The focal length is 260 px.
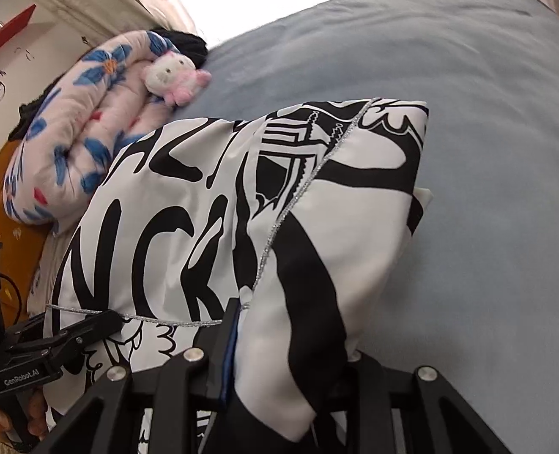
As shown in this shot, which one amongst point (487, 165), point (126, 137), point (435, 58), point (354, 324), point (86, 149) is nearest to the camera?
point (354, 324)

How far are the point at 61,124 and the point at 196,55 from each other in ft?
2.08

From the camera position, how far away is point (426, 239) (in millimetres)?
208

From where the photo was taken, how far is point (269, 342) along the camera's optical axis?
7.2 cm

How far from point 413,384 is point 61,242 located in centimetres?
101.4

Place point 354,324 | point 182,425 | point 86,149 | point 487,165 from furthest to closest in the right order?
point 86,149, point 487,165, point 354,324, point 182,425

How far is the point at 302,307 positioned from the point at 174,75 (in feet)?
2.64

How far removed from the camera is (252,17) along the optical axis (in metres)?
0.82

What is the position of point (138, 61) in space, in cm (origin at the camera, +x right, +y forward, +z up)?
(-45.3, 62.5, 54.7)

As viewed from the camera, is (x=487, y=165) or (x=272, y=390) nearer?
(x=272, y=390)

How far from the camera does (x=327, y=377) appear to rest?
68 mm

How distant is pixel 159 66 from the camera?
0.62 metres

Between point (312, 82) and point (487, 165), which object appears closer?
point (487, 165)

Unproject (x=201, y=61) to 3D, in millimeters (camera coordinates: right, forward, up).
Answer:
(-302, 850, 670)

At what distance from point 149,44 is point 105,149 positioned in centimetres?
41.1

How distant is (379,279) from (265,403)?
51mm

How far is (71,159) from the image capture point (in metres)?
0.47

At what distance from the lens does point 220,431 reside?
6.2 cm

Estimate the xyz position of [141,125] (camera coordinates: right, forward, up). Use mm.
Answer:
(-401, 638, 303)

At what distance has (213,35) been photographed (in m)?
0.90

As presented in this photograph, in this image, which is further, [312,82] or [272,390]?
[312,82]

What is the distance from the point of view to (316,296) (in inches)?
2.93

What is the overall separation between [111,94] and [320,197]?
0.78 metres
